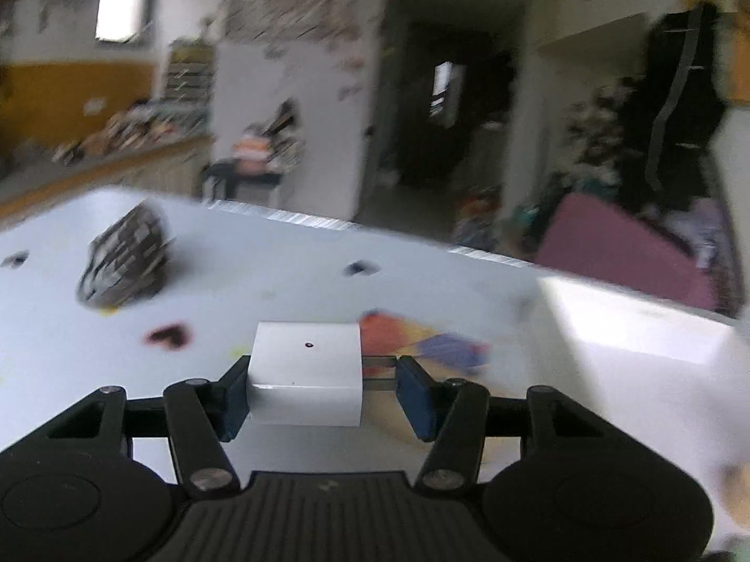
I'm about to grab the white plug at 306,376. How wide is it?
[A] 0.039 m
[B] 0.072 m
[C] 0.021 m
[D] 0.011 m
A
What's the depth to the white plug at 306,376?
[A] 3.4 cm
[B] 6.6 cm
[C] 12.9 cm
C
